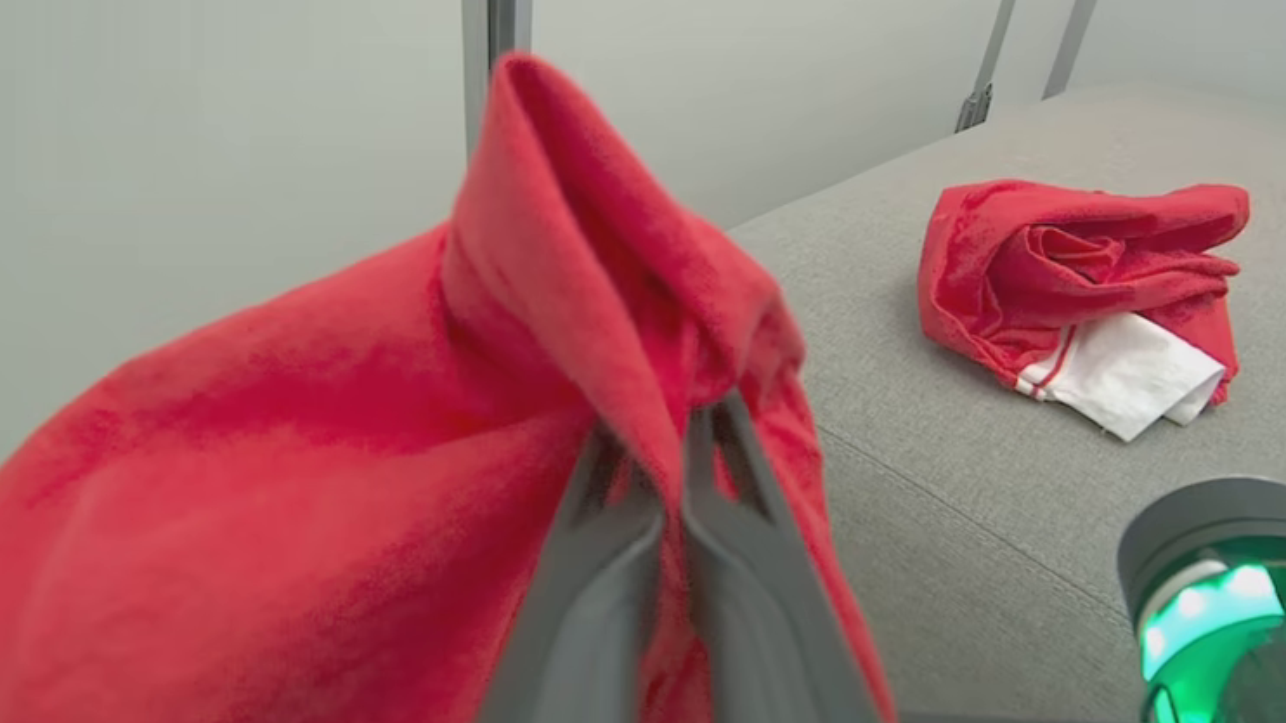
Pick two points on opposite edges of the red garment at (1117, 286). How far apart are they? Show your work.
Physical size: about 17.6 cm
Endpoints: (919, 274), (1225, 294)
Size in the image = sqrt((1225 - 919)^2 + (294 - 274)^2) = 307 px
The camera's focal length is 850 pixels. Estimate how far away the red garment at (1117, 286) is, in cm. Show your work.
Depth = focal length * physical size / size in the image = 850 * 17.6 / 307 = 48.7 cm
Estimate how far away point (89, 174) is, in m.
0.502
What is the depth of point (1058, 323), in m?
0.482
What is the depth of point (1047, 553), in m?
0.408
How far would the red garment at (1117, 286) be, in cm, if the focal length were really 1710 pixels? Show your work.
Depth = focal length * physical size / size in the image = 1710 * 17.6 / 307 = 98.0 cm
